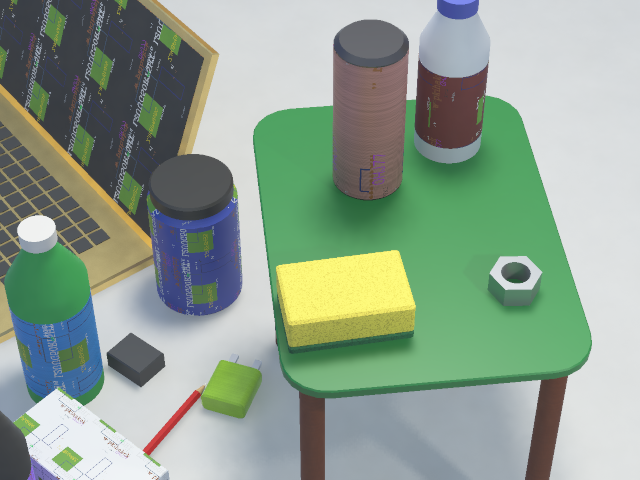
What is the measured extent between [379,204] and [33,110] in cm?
55.3

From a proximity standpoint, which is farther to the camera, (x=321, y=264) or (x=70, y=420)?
(x=70, y=420)

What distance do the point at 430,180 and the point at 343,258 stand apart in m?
0.136

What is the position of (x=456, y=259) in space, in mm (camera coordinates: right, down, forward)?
(98, 14, 1064)

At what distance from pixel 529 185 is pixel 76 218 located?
1.659ft

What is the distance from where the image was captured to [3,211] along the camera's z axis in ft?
4.732

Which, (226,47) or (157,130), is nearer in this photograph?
(157,130)

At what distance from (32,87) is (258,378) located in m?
0.437

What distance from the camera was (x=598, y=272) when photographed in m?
1.400

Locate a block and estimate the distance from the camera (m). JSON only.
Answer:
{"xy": [135, 359], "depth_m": 1.299}

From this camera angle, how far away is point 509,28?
1.670 metres

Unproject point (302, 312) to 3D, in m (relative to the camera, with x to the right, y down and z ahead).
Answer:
(-0.012, 0.048, 0.985)

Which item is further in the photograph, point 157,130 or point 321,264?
point 157,130

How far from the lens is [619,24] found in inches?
65.92

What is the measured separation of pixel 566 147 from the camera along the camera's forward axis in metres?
1.526

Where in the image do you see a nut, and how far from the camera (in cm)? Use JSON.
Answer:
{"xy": [514, 290], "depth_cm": 102.0}

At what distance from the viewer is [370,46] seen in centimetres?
102.3

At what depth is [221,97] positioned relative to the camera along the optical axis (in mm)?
1584

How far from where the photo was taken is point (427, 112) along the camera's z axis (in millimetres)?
1111
